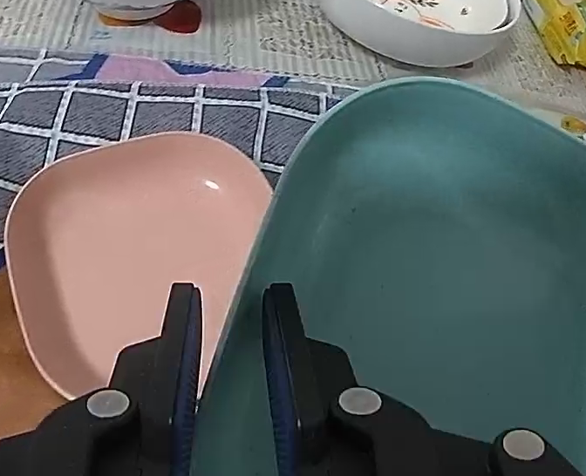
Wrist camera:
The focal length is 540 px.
From the camera, how far is the spot at pixel (x=105, y=458)?

roughly 7.3 centimeters

Check whether the distance from the camera to the spot at pixel (x=170, y=135) exceeds 64 centimeters.

no

Measured from the camera, is the spot at pixel (x=251, y=430) farther than the spot at pixel (x=166, y=362)?

yes

Which is the more faraway one, the spot at pixel (x=244, y=374) or the spot at pixel (x=110, y=156)?

the spot at pixel (x=110, y=156)

